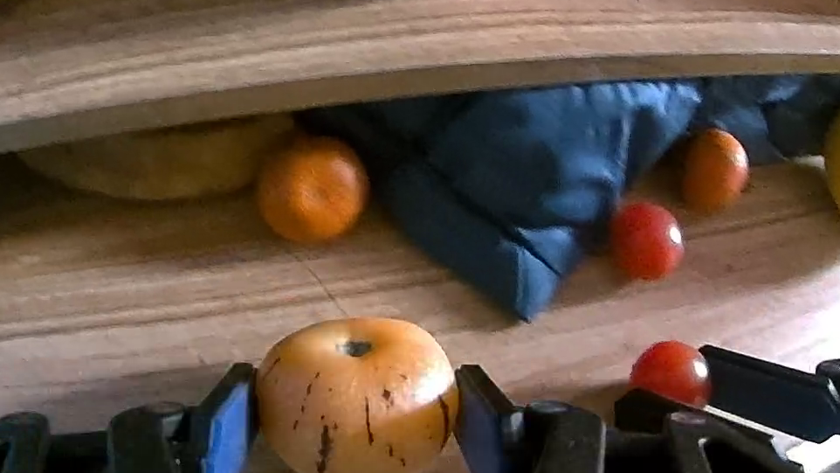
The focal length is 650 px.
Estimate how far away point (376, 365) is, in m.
0.132
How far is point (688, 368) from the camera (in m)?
0.161
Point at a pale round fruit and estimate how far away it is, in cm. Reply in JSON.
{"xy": [356, 399], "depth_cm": 12.6}
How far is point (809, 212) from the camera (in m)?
0.219
